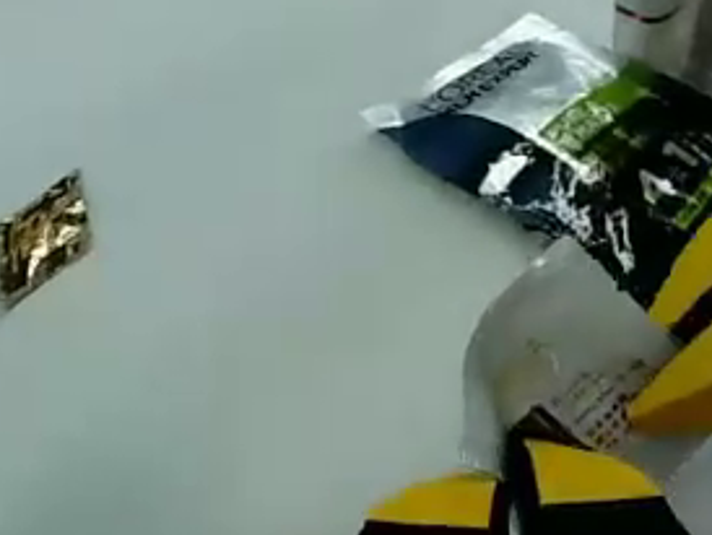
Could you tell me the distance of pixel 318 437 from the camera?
0.168 metres

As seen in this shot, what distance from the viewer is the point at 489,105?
0.740 feet

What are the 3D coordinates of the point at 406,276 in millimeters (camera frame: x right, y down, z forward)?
(18, 3, 193)

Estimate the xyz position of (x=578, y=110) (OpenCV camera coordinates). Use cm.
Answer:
(9.3, -6.7, 21.3)

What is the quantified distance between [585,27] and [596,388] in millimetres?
220

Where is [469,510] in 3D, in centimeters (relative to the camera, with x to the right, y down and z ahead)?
(1.7, 4.2, 8.6)

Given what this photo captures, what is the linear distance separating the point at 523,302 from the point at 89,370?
0.557 ft

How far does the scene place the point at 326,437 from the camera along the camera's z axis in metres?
0.168

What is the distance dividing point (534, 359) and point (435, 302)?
6.6cm

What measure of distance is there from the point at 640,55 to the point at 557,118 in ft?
0.191

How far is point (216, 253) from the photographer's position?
0.218 meters

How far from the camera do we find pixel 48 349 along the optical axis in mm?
210

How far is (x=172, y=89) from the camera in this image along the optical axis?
0.292m

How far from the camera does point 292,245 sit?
21.2 centimetres

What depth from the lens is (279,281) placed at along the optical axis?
20.4cm

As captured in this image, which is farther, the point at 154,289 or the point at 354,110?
the point at 354,110

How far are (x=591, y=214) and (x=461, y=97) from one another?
0.276ft

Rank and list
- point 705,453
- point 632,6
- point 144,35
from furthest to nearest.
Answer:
point 144,35
point 632,6
point 705,453

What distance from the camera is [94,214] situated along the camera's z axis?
24.8 cm

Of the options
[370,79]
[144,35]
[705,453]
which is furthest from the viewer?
[144,35]

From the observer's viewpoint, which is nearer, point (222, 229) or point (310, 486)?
point (310, 486)

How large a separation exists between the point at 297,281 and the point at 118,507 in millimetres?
108

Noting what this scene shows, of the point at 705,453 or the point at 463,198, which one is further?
the point at 463,198
